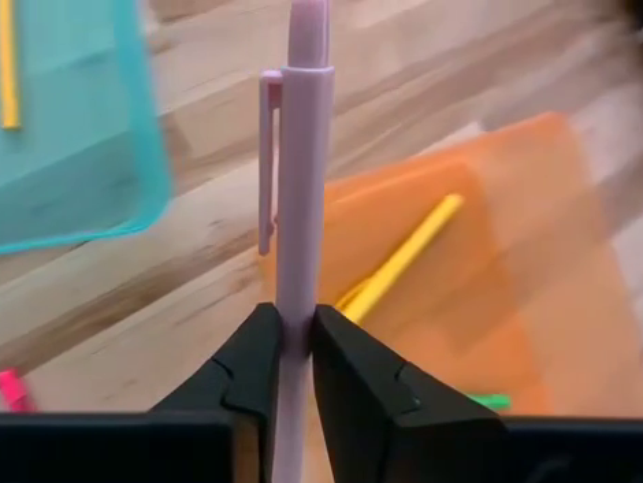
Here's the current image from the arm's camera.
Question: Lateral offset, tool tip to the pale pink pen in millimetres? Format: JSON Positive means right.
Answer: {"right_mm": -3}

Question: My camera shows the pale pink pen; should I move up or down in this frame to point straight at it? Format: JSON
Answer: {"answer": "up"}

